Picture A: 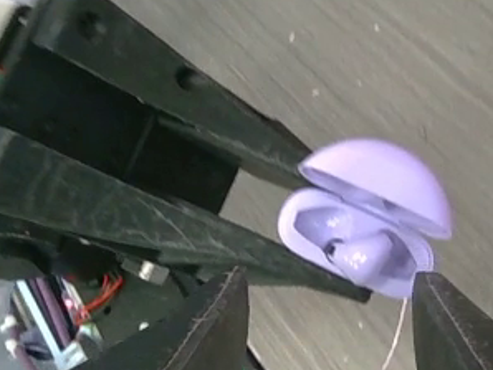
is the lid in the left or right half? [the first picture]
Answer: right
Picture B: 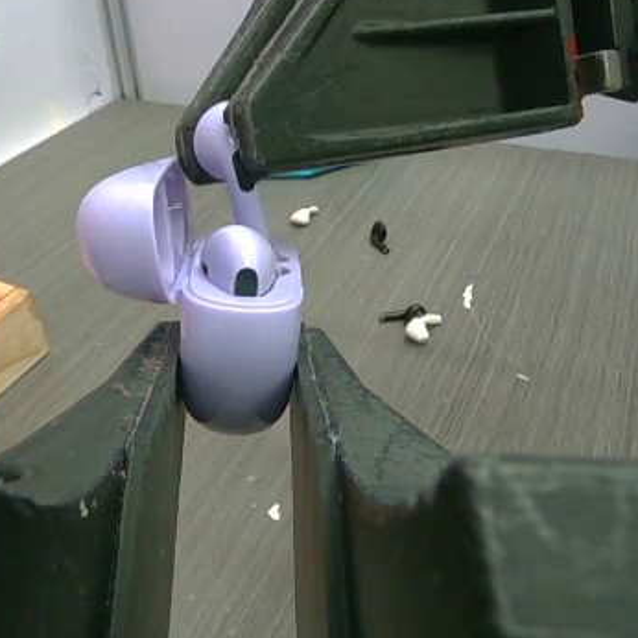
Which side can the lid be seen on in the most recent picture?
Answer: left
